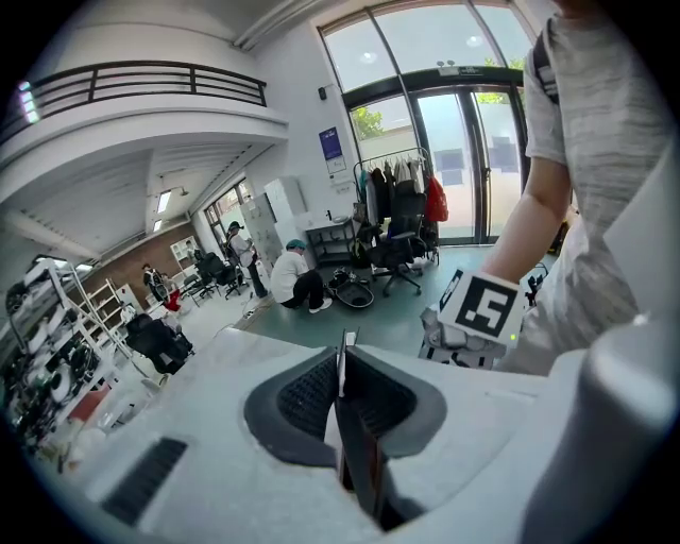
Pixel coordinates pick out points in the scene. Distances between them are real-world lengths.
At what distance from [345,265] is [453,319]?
2.65 m

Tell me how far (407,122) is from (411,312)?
8.768 feet

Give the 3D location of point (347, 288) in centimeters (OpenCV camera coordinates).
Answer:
(9.5, 28.4, 206.2)

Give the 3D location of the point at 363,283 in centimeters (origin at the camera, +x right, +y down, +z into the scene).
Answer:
(30.9, 22.0, 210.6)

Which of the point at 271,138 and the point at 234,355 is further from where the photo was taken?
the point at 271,138

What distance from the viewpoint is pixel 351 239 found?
2.64 metres

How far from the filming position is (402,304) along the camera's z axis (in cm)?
161.6

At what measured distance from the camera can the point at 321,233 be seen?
2.85 m

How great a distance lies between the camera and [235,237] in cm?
260.7

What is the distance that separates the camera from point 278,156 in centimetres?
253.3

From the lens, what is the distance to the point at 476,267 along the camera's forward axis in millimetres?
1764

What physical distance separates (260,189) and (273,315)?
265.1 centimetres

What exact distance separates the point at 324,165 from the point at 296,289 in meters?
1.99

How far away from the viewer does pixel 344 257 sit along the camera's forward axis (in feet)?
9.08

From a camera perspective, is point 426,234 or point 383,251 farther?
point 426,234

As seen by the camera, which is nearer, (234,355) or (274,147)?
(234,355)

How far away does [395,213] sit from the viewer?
6.300 ft
